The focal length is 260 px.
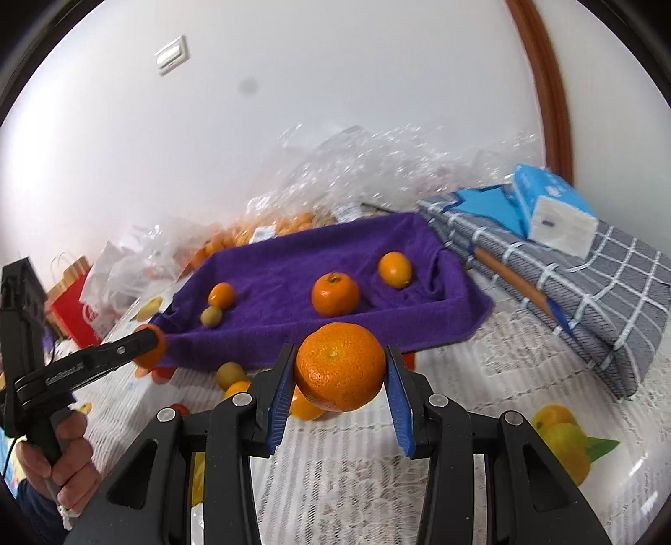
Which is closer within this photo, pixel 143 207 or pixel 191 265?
pixel 191 265

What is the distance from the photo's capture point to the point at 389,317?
0.588ft

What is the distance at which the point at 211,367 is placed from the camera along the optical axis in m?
0.21

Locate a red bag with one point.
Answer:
(74, 306)

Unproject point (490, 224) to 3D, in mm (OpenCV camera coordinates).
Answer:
(164, -67, 243)

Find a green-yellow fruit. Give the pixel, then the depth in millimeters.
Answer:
(231, 374), 183 millimeters

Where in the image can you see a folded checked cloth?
[587, 294]

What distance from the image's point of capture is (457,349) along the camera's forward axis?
178 mm

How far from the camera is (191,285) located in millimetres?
322

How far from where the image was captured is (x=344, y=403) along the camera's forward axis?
0.09 meters

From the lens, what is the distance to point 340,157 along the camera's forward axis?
43.9 centimetres

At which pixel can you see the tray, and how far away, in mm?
[470,302], 181 mm

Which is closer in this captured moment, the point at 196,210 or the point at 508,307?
the point at 508,307

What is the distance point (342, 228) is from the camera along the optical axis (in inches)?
13.99

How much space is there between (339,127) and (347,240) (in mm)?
251

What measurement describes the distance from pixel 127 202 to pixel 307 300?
0.66 metres

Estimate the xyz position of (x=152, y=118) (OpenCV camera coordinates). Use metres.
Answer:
(-0.451, -0.402, 0.397)

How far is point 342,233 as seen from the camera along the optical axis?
1.169 feet

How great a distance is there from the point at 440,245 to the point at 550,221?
130 millimetres

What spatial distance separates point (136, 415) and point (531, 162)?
769 mm

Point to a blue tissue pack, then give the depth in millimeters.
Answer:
(554, 210), 190 millimeters

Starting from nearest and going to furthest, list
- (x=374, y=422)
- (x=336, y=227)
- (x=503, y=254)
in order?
1. (x=374, y=422)
2. (x=503, y=254)
3. (x=336, y=227)
